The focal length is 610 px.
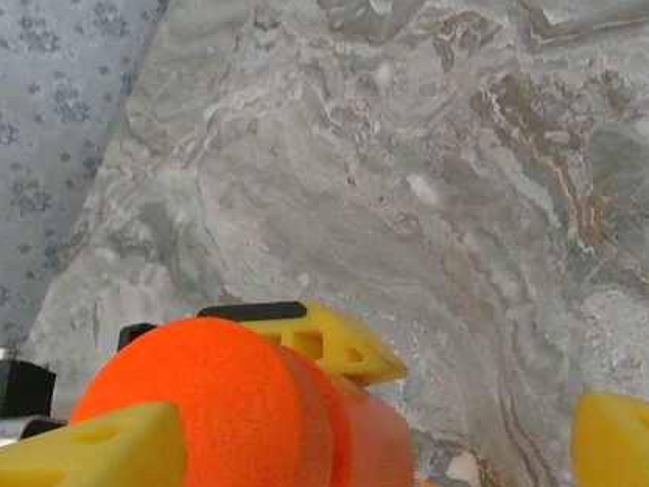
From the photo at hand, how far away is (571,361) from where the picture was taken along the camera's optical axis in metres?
0.324

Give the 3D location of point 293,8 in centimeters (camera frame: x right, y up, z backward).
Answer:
(-3.0, 22.4, -56.8)

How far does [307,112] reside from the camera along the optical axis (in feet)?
1.684

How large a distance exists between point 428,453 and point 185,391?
277mm

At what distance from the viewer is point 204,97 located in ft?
2.025

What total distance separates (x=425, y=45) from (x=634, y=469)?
419 millimetres

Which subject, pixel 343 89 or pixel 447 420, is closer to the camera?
pixel 447 420

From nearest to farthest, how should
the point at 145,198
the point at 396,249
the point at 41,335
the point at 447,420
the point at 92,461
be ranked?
the point at 92,461, the point at 447,420, the point at 396,249, the point at 145,198, the point at 41,335

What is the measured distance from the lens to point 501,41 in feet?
1.338

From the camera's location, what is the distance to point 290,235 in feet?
1.590

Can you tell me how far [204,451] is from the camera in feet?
0.363

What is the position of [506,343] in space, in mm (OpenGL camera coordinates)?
(106, -57, -350)

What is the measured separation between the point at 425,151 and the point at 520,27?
10.8 cm

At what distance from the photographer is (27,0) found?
67.6 cm

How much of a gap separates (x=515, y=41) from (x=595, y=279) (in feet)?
0.578

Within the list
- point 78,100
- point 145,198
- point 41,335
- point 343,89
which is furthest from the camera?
point 78,100

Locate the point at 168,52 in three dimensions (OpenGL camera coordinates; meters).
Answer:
(-0.176, 0.218, -0.689)

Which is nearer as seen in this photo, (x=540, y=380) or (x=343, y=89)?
(x=540, y=380)

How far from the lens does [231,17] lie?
0.629 metres

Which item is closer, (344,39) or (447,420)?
(447,420)

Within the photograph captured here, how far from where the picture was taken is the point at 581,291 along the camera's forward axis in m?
0.330

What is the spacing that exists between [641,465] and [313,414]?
0.060 m
